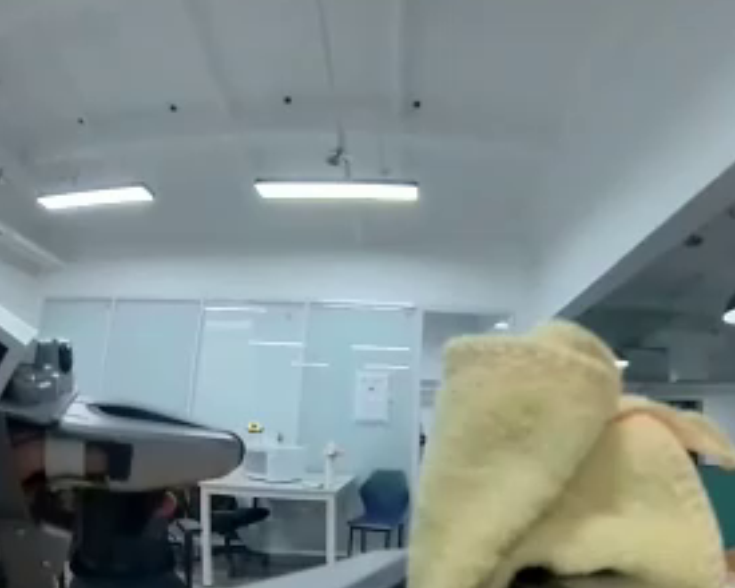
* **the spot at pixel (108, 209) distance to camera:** 4.2 m
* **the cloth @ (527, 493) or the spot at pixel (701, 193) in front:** The cloth @ (527, 493)
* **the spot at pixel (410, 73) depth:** 3.0 m
